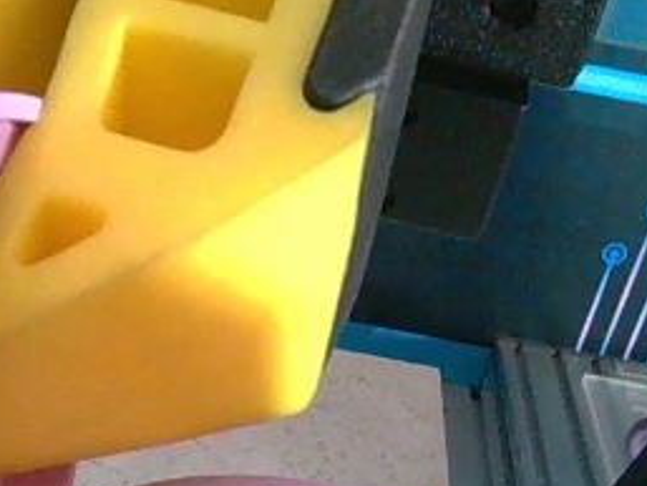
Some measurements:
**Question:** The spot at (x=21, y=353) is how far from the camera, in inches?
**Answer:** 2.5 in

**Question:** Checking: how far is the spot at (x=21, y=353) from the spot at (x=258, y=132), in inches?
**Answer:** 0.9 in

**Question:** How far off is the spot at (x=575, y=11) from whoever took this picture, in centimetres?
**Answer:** 12.4 cm

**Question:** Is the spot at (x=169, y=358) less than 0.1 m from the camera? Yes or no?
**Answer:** Yes

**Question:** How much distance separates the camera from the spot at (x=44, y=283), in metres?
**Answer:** 0.063 m

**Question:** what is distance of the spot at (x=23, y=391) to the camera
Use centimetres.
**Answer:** 6.6 cm

